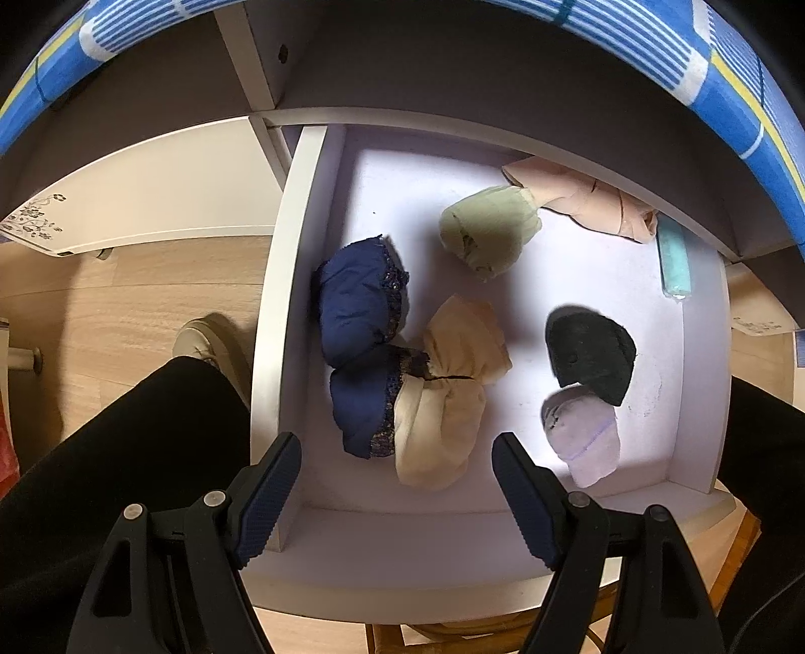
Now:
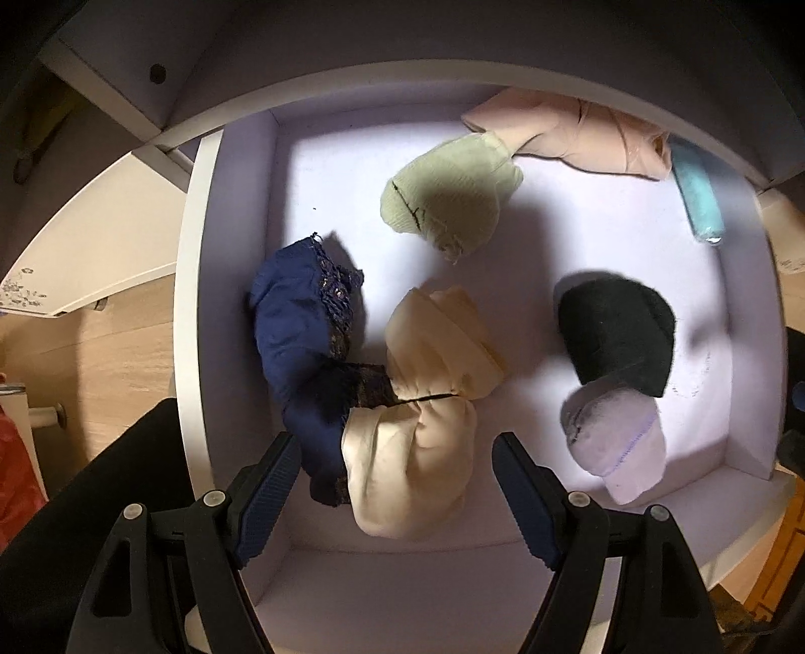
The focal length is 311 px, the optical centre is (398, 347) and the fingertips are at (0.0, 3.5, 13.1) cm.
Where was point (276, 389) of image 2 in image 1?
[334, 354]
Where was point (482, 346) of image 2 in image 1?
[500, 346]
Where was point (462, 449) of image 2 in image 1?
[473, 420]
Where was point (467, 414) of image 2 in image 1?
[480, 394]
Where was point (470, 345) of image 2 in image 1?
[493, 345]
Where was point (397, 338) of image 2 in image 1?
[440, 329]
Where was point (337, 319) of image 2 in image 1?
[394, 306]
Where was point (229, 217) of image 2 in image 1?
[312, 203]
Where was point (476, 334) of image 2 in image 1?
[498, 337]
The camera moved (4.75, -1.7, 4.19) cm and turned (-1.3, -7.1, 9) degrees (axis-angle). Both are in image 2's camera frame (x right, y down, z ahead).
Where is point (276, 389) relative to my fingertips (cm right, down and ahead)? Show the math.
Same point in image 1: (334, 354)
Lens distortion: small
With the camera's turn undone = (334, 354) rotated by (1.3, 7.1, -9) degrees = (375, 354)
Shift in x = 375 - 276 = 99 px
Pixels from centre = 375 - 398 = -23 px
Depth = (focal length * move right - pixels from centre * move ahead) / shift = (311 * 4.75 - (-23) * 4.19) / 99 = (1477.25 - (-96.37)) / 99 = 1573.62 / 99 = 15.9 cm
Right of the camera ~ -6.6 cm
Down from the camera ~ 2.3 cm
Offset = (right, down, depth) - fingertips = (-6.6, 2.3, 15.9) - (0.0, 3.5, 13.1) = (-6.6, -1.2, 2.8) cm
Is that point where the fingertips would close? no
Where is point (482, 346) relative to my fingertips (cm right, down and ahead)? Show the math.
Same point in image 1: (500, 346)
Lens distortion: small
With the camera's turn undone = (500, 346) rotated by (1.3, 7.1, -9) degrees = (543, 319)
Shift in x = 543 - 482 = 61 px
Pixels from centre = 543 - 398 = 145 px
Depth = (focal length * move right - pixels from centre * move ahead) / shift = (311 * 4.75 - 145 * 4.19) / 61 = (1477.25 - 607.55) / 61 = 869.7 / 61 = 14.3 cm
Right of the camera = (x - centre x) * depth / focal length = (482 - 398) * 14.3 / 311 = 3.9 cm
Down from the camera = (y - centre y) * depth / focal length = (346 - 347) * 14.3 / 311 = 0.0 cm
Offset = (right, down, depth) - fingertips = (3.9, 0.0, 14.3) - (0.0, 3.5, 13.1) = (3.9, -3.5, 1.2) cm
Is that point where the fingertips would close? no
